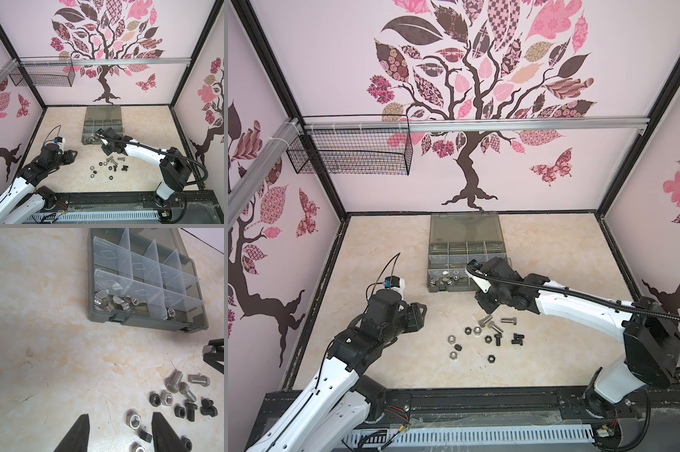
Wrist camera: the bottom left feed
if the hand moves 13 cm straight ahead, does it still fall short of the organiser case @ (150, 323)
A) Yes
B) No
A
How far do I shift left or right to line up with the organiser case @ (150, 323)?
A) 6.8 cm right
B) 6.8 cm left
A
